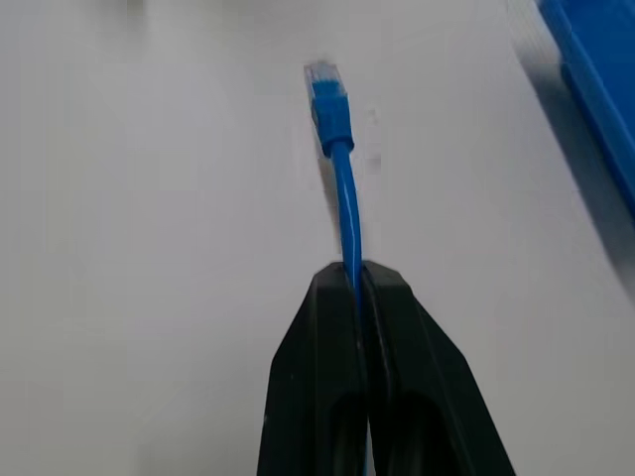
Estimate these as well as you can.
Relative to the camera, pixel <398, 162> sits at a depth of 0.166 m.
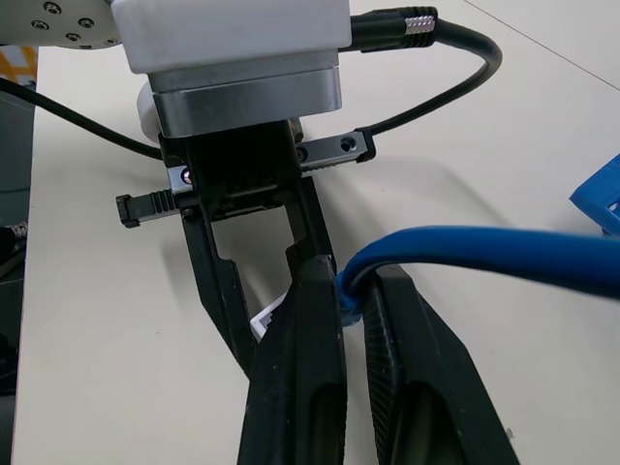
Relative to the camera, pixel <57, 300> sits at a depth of 0.179 m.
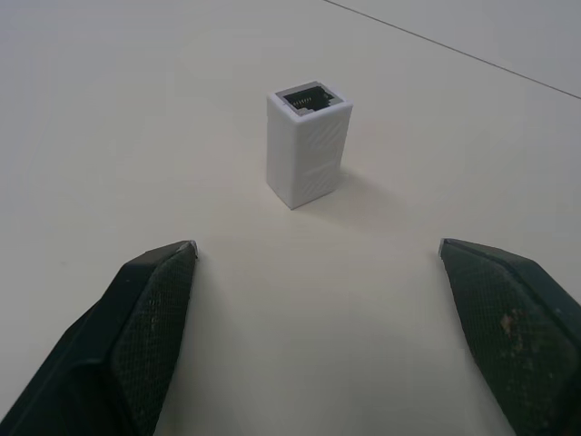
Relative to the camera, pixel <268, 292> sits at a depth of 0.104 m.
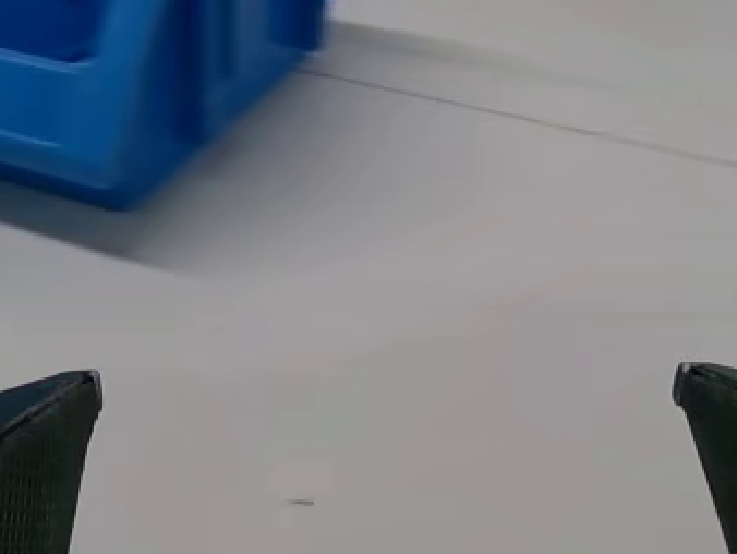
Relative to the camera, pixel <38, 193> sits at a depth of 0.244 m.
